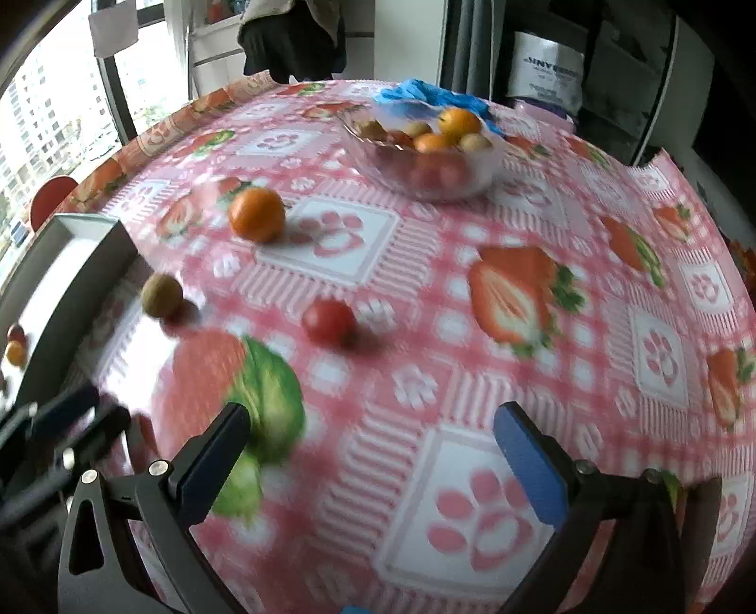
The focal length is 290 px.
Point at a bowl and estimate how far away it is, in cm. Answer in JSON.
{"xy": [439, 175], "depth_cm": 16.5}
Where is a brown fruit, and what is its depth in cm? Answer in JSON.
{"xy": [161, 293], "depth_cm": 12.5}
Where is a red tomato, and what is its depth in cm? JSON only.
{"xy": [329, 322], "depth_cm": 11.9}
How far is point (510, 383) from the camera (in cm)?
12.2
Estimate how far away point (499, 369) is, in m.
0.126
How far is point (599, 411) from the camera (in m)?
0.112
